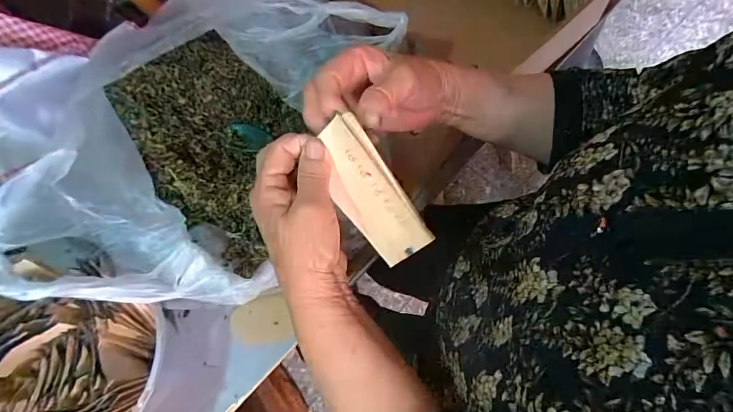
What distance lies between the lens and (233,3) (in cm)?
44.7

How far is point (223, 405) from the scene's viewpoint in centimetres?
40.4

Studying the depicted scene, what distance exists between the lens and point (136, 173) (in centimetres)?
38.3

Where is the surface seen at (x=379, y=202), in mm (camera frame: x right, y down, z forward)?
(11, -3, 285)

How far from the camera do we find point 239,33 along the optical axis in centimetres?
44.2

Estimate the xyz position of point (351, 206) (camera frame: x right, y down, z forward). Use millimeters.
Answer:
(-10, 0, 302)

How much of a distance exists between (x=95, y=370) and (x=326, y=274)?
19.7 centimetres

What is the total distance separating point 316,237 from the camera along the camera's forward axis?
271 mm

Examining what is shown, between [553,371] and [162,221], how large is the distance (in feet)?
1.046

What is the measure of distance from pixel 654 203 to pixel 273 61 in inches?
15.24

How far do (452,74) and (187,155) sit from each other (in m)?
0.271

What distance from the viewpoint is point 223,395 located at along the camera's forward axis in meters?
0.408

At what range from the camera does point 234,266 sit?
0.387 meters

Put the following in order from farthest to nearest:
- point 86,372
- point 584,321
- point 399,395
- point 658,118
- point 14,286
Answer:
point 86,372, point 14,286, point 399,395, point 658,118, point 584,321

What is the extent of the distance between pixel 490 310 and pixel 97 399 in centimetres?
29.2

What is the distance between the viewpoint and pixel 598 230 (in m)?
0.199

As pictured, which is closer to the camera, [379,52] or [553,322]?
[553,322]

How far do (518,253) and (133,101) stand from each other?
0.384 m

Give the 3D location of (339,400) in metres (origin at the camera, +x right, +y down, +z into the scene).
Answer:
(-0.015, 0.120, 0.251)

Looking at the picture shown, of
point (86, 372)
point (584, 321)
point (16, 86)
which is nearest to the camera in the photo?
point (584, 321)

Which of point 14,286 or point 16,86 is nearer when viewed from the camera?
point 14,286

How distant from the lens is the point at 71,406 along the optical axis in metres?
0.315

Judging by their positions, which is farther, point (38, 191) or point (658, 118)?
point (38, 191)
